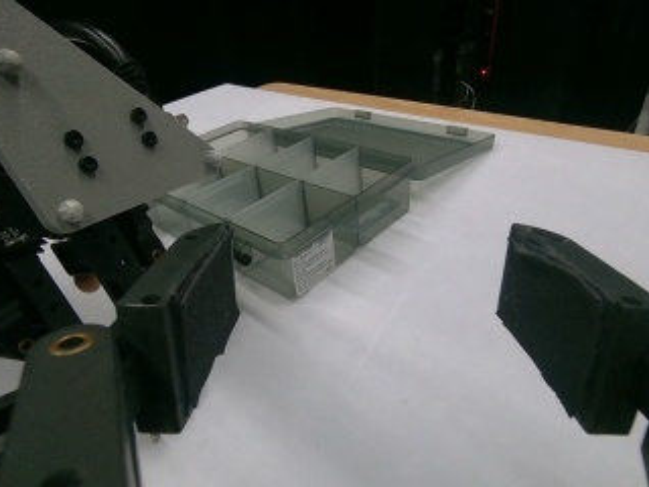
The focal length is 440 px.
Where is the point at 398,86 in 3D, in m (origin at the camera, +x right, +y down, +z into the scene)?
(0.255, -0.541, 1.508)

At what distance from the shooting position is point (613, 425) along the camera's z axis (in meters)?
0.074

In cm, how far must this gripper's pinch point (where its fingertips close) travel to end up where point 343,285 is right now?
15.4

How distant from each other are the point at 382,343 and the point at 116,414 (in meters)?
0.181

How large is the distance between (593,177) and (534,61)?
1.441 metres

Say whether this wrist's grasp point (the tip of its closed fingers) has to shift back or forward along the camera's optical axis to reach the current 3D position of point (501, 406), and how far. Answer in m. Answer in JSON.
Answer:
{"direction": "forward", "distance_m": 0.076}

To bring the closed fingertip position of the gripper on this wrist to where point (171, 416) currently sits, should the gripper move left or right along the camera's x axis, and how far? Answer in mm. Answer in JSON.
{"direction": "left", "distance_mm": 37}

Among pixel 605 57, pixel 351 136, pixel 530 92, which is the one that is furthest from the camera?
pixel 530 92

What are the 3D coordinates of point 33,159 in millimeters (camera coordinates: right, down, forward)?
(-76, -22, 116)

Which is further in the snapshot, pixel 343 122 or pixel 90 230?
pixel 343 122

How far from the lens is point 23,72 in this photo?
113 mm

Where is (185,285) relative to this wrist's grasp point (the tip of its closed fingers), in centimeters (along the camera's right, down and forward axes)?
(-3.5, 0.1, -3.6)

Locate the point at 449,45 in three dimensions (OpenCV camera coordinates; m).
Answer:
(0.500, -0.793, 1.748)

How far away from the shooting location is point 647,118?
4.565ft

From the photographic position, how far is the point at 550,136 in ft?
1.378

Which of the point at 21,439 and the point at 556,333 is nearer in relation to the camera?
the point at 21,439

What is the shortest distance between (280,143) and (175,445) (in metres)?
0.271

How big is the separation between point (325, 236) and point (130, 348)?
18.8 centimetres

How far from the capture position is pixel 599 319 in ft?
0.227

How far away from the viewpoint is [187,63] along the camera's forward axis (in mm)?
1126

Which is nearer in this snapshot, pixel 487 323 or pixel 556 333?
pixel 556 333

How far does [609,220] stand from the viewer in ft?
0.967

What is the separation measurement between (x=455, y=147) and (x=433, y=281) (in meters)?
0.197

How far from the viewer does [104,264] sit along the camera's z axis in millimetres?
179

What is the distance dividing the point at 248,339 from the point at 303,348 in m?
0.031

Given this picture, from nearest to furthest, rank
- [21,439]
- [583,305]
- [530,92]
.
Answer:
1. [21,439]
2. [583,305]
3. [530,92]

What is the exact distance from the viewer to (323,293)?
261mm
